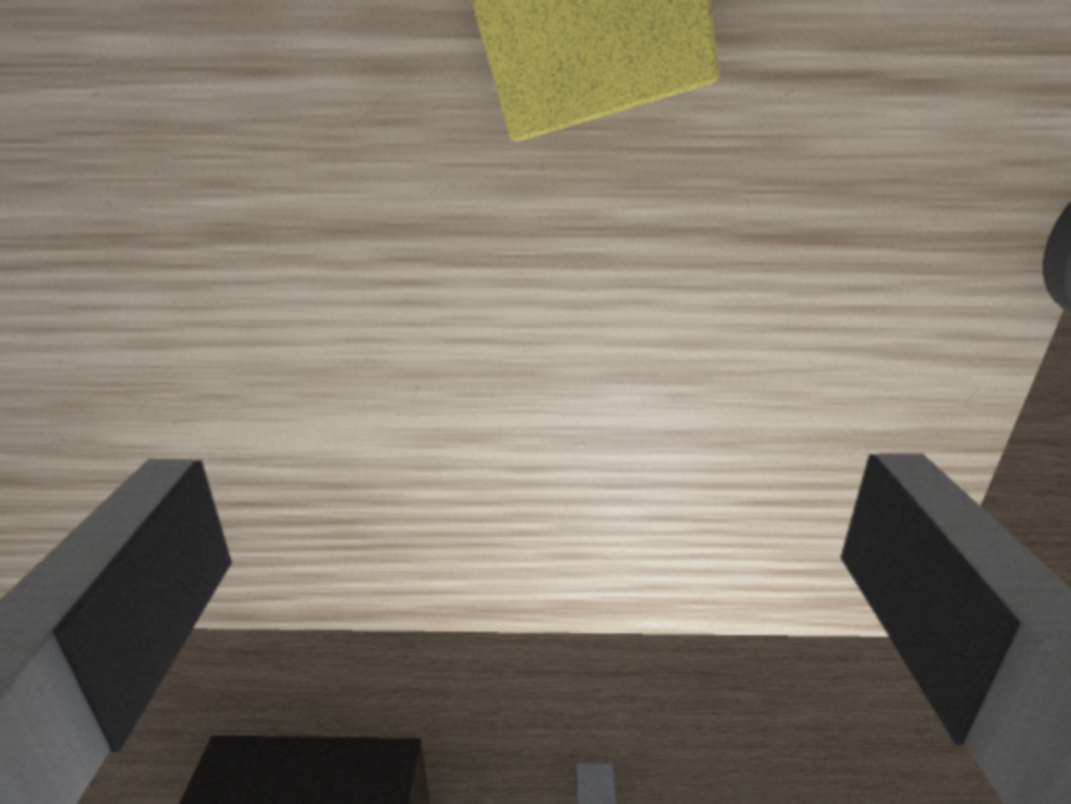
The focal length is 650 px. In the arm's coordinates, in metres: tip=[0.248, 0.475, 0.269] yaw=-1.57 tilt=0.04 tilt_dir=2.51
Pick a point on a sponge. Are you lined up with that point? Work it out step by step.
Sponge: at (593, 57)
Where the gripper would land: (544, 185)
Error right in the picture ≈ 0.021 m
Error up in the picture ≈ 0.057 m
Picture right, in the arm's axes = (cos(yaw), sin(yaw)) = (cos(-1.57), sin(-1.57)) = (0.001, -1.000)
Picture up, in the arm's axes = (-sin(yaw), cos(yaw)) = (1.000, 0.001)
Move = error right × picture right + error up × picture up = 0.021 × (0.001, -1.000) + 0.057 × (1.000, 0.001) = (0.057, -0.021) m
Goal = tip + move = (0.248, 0.475) + (0.057, -0.021) = (0.305, 0.454) m
Distance to move = √(0.057² + (-0.021)²) = 0.061 m
Lined up (within 0.02 m)? 0.061 ≥ 0.02, so no
